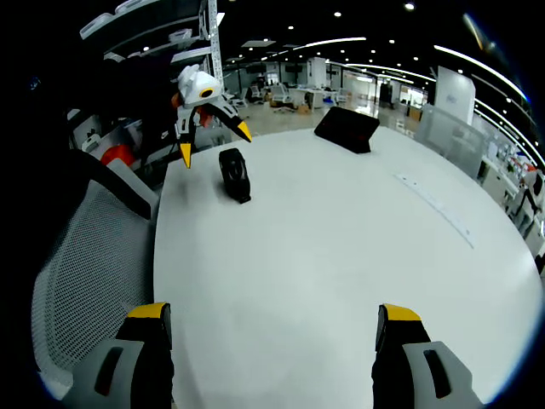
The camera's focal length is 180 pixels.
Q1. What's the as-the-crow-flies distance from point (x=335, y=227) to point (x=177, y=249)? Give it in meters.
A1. Best guess: 0.266m.

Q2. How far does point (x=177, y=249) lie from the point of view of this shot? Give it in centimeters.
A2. Close to 26.8cm.

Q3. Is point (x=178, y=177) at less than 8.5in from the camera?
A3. no

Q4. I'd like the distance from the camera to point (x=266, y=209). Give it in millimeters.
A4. Roughly 326mm.

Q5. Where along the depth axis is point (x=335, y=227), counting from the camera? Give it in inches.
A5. Looks like 11.1in.

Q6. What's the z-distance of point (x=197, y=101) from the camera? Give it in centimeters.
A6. Approximately 27.5cm.

